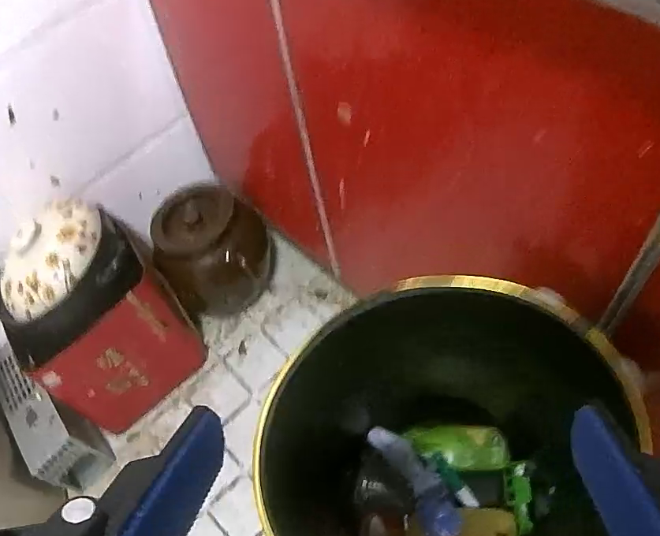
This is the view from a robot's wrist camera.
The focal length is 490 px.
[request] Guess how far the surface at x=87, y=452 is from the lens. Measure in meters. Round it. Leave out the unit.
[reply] 0.69
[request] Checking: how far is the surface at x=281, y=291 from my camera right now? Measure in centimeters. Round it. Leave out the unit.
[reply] 90
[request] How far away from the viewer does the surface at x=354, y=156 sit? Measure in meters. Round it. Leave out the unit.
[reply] 0.47
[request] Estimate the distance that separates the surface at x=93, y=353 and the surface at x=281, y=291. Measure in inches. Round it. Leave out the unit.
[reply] 15
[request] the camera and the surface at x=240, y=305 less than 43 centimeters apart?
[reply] No
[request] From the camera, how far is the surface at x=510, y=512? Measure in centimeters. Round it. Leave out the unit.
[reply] 36
